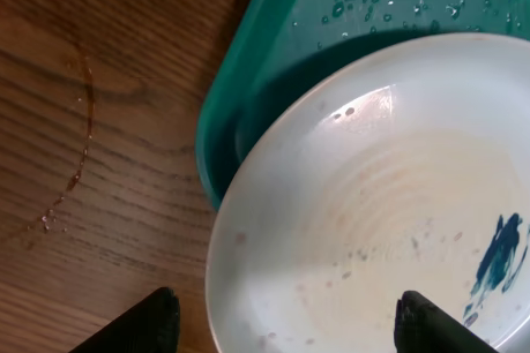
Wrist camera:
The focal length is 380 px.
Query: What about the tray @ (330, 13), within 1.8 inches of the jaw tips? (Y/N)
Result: N.
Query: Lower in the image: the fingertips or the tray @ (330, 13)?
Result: The fingertips.
